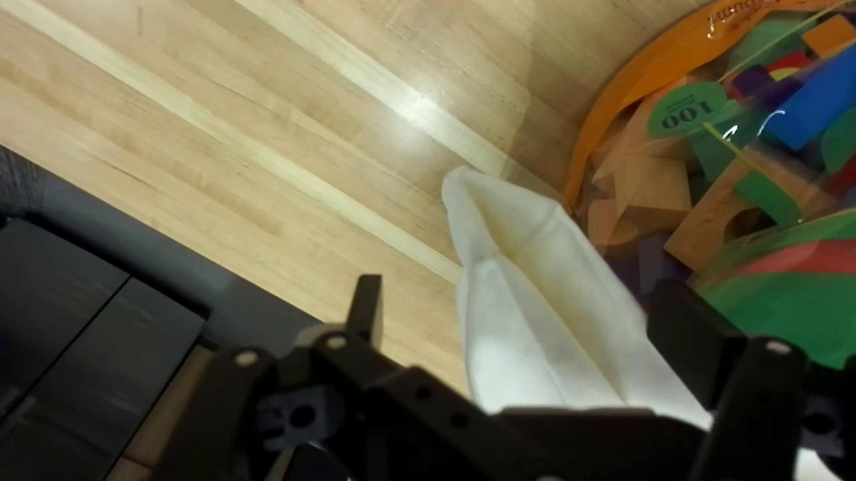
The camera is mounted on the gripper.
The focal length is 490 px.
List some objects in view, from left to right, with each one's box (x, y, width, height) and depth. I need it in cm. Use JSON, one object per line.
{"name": "white cloth", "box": [442, 168, 269, 262], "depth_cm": 16.0}
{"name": "wooden toy block", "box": [588, 198, 51, 59], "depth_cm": 33.0}
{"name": "wooden toy block", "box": [592, 77, 102, 117], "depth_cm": 29.8}
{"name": "wooden toy block", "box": [615, 157, 76, 78], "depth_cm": 29.0}
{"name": "wooden toy block", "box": [665, 162, 92, 109], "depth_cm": 27.4}
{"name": "green toy block", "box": [688, 101, 78, 81], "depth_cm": 24.3}
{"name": "green toy block", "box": [727, 12, 89, 57], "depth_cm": 25.9}
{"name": "green toy block", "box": [735, 170, 66, 55], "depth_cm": 24.1}
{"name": "blue toy block", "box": [765, 45, 91, 105], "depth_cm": 21.1}
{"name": "wooden toy block", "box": [766, 51, 45, 30], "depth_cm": 24.2}
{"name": "wooden toy block", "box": [802, 15, 54, 43], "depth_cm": 23.5}

